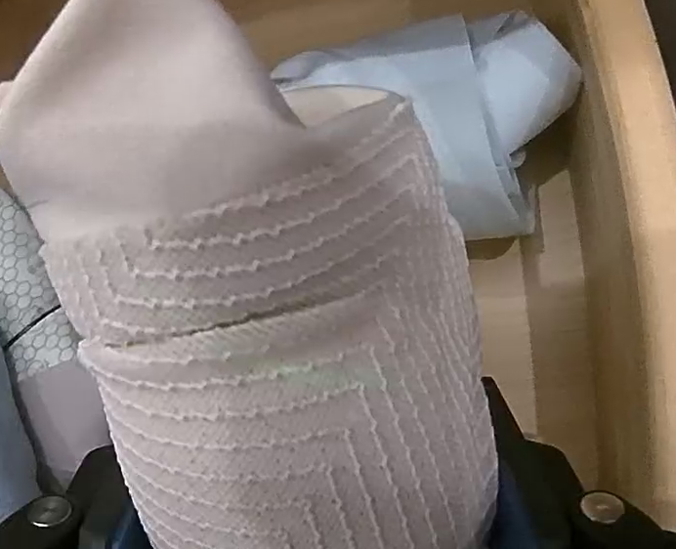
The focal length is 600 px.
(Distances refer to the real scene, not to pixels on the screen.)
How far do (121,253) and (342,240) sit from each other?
0.084ft

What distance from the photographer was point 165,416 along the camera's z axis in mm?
73

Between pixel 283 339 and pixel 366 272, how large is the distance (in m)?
0.013

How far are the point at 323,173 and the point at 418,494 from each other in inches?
1.74

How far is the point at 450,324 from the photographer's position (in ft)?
0.270

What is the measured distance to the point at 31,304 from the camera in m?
0.173

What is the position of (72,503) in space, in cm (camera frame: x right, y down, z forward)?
(-3.9, 3.5, 8.1)

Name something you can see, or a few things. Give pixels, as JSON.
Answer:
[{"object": "open wooden drawer", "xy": [629, 163]}]

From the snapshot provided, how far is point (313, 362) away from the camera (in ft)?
0.236

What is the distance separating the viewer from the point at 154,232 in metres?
0.065

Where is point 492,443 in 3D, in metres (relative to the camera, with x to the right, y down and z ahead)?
(0.024, 0.026, 0.090)

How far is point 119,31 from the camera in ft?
0.214

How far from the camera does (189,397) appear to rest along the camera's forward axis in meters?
0.072

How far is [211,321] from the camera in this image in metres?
0.069
